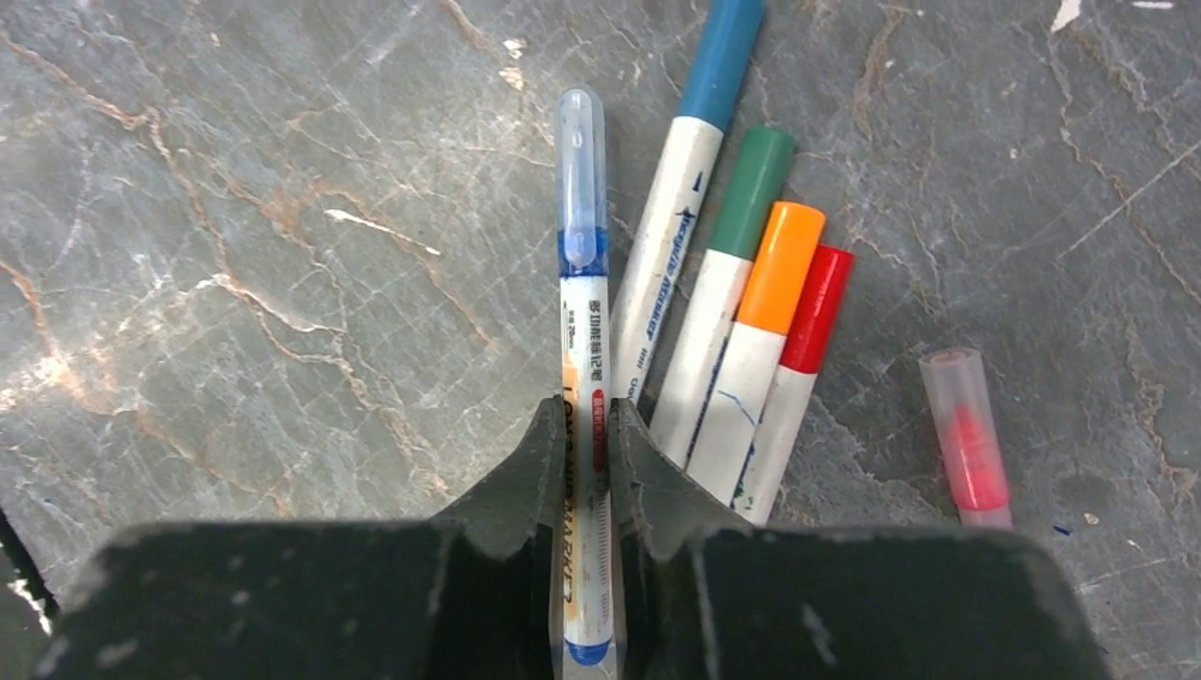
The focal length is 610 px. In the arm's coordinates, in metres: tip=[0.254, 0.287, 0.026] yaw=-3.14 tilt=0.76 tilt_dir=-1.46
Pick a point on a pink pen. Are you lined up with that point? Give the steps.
Pink pen: at (952, 367)
Going straight down, the gripper lands at: (591, 410)
Offset right in the image: about 0.085 m
Offset up in the image: about 0.012 m
Image right, in the arm's axes = (cos(yaw), sin(yaw)) = (cos(-3.14), sin(-3.14)) = (-1.000, -0.002)
Image up, in the arm's axes = (-sin(yaw), cos(yaw)) = (0.002, -1.000)
Move = offset right * image right + offset up * image up = 0.085 * (-1.000, -0.002) + 0.012 * (0.002, -1.000) = (-0.085, -0.012) m
Goal = tip + move = (0.254, 0.287) + (-0.085, -0.012) = (0.169, 0.275) m
Distance to move = sqrt((-0.085)^2 + (-0.012)^2) = 0.086 m
Lined up (within 0.02 m)? 0.086 >= 0.02, so no
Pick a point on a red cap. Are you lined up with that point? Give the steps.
Red cap: at (832, 265)
Going straight down, the gripper lands at: (591, 410)
Offset right in the image: about 0.057 m
Offset up in the image: about 0.036 m
Image right, in the arm's axes = (cos(yaw), sin(yaw)) = (cos(-3.14), sin(-3.14)) = (-1.000, -0.002)
Image up, in the arm's axes = (-sin(yaw), cos(yaw)) = (0.002, -1.000)
Move = offset right * image right + offset up * image up = 0.057 * (-1.000, -0.002) + 0.036 * (0.002, -1.000) = (-0.057, -0.036) m
Goal = tip + move = (0.254, 0.287) + (-0.057, -0.036) = (0.197, 0.251) m
Distance to move = sqrt((-0.057)^2 + (-0.036)^2) = 0.067 m
Lined up (within 0.02 m)? 0.067 >= 0.02, so no
